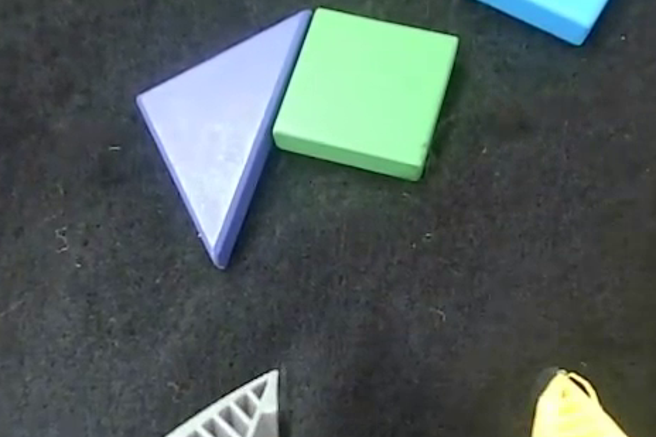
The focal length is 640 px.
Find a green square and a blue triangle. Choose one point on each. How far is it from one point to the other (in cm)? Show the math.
Green square: at (365, 94), depth ≈ 15.4 cm
Blue triangle: at (211, 115), depth ≈ 15.8 cm
Gap across the image ≈ 3.8 cm
Depth gap = 15.8 − 15.4 = 0.4 cm
Distance = √(gap across the image² + depth gap²) = √(3.8² + 0.4²) = 3.8 cm
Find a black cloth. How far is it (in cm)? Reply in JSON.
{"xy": [584, 228], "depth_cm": 15.3}
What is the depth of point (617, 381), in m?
0.147
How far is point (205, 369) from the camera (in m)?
0.154
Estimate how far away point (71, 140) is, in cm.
16.6
